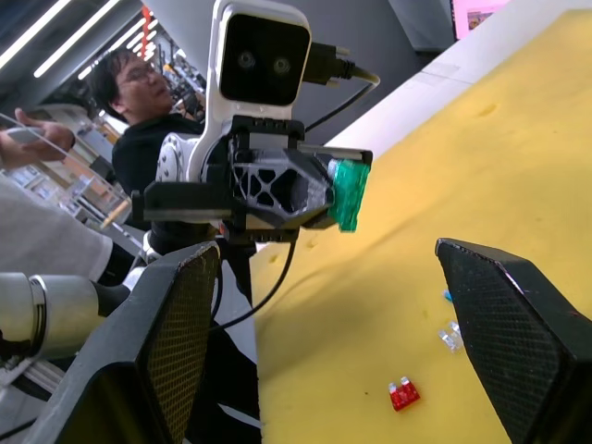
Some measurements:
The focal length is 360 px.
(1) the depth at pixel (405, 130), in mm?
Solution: 470 millimetres.
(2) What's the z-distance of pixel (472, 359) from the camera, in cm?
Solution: 8.8 centimetres.
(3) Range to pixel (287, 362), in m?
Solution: 0.324 metres.
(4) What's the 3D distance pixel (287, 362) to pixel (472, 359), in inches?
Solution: 10.2 inches.
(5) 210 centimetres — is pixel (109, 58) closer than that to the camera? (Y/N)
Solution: Y.
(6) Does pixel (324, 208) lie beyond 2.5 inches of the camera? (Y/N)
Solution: Y.
